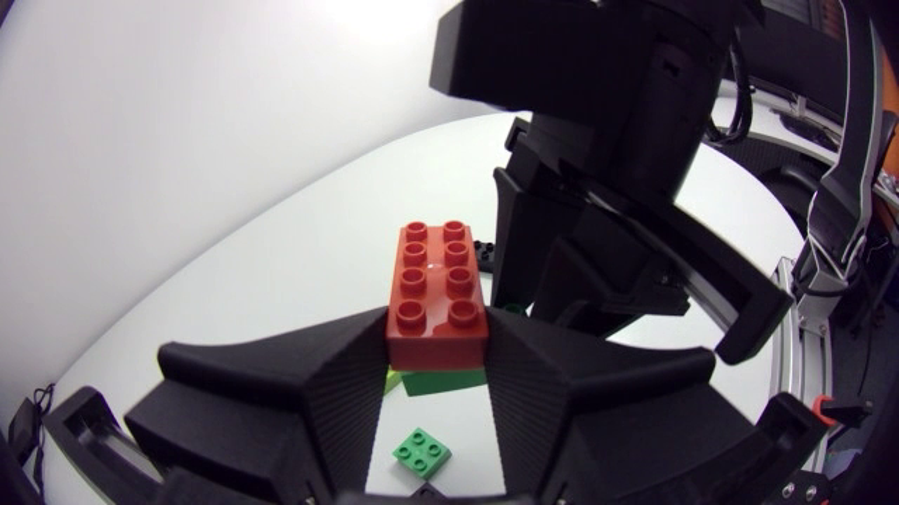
The red brick at pixel 438,281 is roughly 1.2 in across.
The z-distance from the camera to the red brick at pixel 438,281 is 4.4 in.
